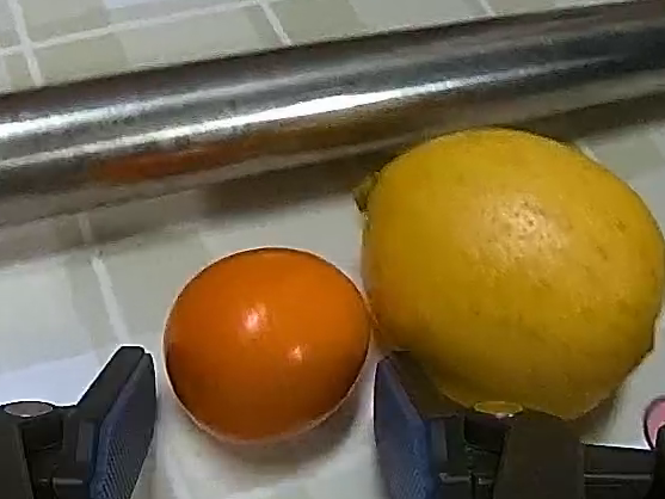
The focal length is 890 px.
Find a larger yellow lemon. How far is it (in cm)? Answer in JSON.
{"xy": [512, 271], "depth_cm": 15.3}
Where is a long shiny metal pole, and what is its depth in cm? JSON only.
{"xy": [160, 128], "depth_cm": 18.7}
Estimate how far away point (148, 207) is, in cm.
20.4
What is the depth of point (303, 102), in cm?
19.5
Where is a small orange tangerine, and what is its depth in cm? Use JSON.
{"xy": [268, 343], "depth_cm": 14.4}
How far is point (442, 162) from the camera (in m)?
0.166
